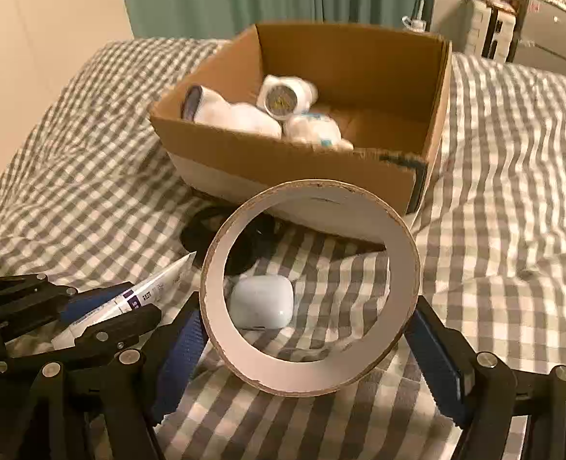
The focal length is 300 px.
is the camera less than 70 cm away from point (102, 158)
Yes

is the camera less than 30 cm away from point (215, 292)
Yes

is the camera less than 40 cm away from point (161, 20)
No

is the camera less than 60 cm away from point (505, 16)
No

is the camera less than 9 cm away from point (274, 156)
No

is the camera less than 20 cm away from point (368, 354)
Yes

Guess how far point (235, 320) is from the lens.
Approx. 21.6 cm

Work out how far point (274, 156) is from point (505, 16).
Approx. 177.7 cm

